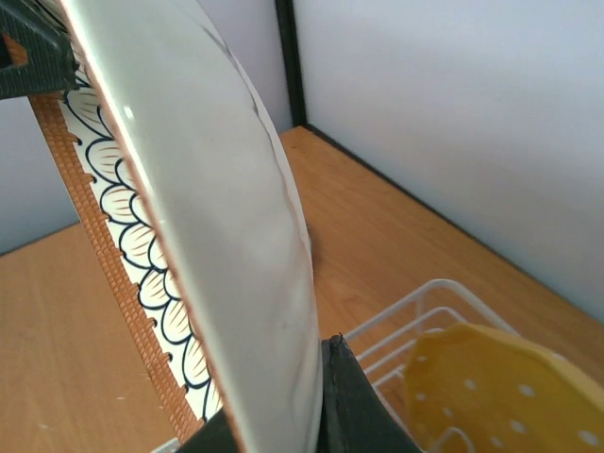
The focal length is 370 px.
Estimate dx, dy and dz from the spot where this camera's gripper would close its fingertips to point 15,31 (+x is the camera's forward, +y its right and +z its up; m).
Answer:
(0.024, -0.095, 0.096)

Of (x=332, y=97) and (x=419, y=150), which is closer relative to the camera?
(x=419, y=150)

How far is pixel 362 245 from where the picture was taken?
538 millimetres

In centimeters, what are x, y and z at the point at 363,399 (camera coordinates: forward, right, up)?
(6.2, 1.0, -2.9)

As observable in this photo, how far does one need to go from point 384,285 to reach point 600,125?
28.1 cm

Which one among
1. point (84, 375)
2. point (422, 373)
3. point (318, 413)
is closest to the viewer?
point (318, 413)

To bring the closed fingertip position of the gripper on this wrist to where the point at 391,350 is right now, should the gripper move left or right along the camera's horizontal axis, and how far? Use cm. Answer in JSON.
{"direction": "right", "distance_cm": 10.0}

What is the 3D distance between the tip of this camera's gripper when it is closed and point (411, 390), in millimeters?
268

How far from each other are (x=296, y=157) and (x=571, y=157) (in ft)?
1.502

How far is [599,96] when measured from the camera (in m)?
0.326

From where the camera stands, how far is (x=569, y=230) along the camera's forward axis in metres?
0.409

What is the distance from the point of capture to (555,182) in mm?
398

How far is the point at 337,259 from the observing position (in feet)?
1.727

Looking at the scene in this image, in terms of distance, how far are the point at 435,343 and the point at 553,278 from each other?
0.908 ft

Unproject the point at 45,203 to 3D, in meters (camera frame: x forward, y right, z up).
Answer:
(0.675, -0.473, 0.039)

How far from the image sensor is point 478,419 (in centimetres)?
27.0

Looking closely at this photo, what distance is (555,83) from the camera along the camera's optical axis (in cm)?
35.2

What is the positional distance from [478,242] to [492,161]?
0.433 ft

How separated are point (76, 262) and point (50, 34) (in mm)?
549

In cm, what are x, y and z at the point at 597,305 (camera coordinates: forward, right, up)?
(42.0, 34.1, -9.3)

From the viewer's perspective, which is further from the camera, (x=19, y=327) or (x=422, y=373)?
(x=19, y=327)

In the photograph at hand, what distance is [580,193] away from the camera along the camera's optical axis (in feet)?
1.246

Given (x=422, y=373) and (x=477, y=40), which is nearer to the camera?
(x=422, y=373)

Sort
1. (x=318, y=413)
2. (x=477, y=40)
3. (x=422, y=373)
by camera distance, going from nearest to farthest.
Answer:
(x=318, y=413), (x=422, y=373), (x=477, y=40)

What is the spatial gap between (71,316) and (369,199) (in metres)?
0.472

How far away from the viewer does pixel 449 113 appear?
1.574 ft

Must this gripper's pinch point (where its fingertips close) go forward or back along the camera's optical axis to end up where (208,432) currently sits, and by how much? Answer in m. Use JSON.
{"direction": "back", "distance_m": 0.043}
